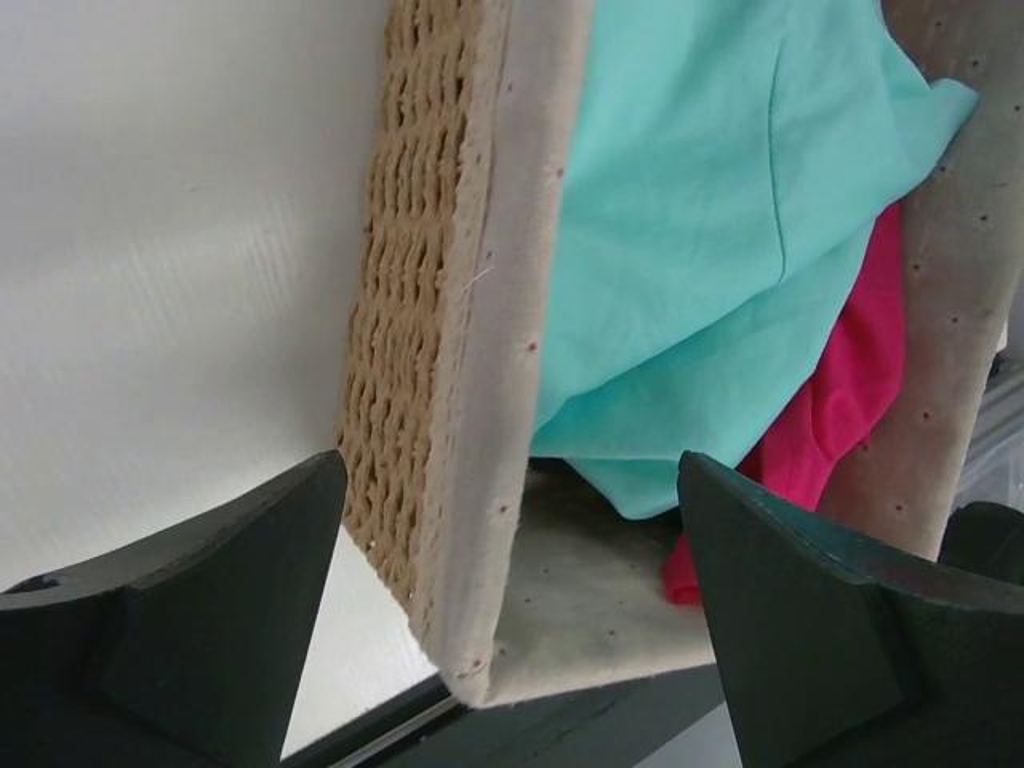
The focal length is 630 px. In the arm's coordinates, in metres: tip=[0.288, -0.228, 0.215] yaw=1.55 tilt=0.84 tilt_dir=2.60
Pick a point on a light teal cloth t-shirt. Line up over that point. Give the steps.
Light teal cloth t-shirt: at (720, 240)
Going straight down, the gripper lands at: (445, 431)
Offset right in the image ≈ 0.125 m
Offset up in the image ≈ 0.058 m
Image right, in the arm's axes = (cos(yaw), sin(yaw)) = (cos(1.55), sin(1.55)) = (0.021, 1.000)
Image up, in the arm's axes = (-sin(yaw), cos(yaw)) = (-1.000, 0.021)
Move = offset right · image right + offset up · image up = 0.125 · (0.021, 1.000) + 0.058 · (-1.000, 0.021) = (-0.055, 0.126) m
New position = tip + move = (0.288, -0.228) + (-0.055, 0.126) = (0.233, -0.102) m
Length of the move = √((-0.055)² + 0.126²) = 0.137 m
Lined up before moving (within 0.02 m)? 0.137 ≥ 0.02, so no
